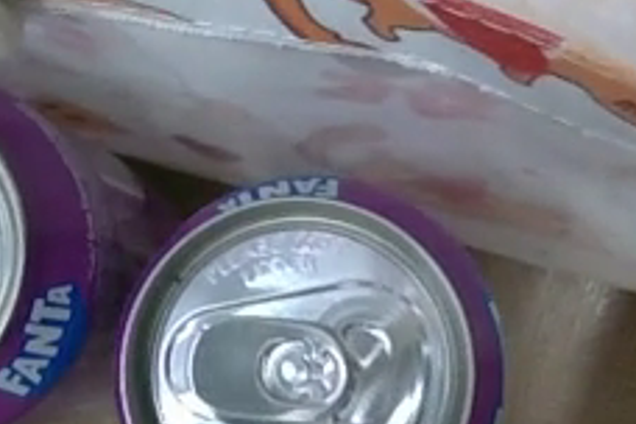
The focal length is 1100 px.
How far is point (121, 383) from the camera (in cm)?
16.4
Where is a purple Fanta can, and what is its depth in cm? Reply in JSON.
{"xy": [313, 341], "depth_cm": 16.6}
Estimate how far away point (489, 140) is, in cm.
17.5
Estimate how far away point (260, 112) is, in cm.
19.3
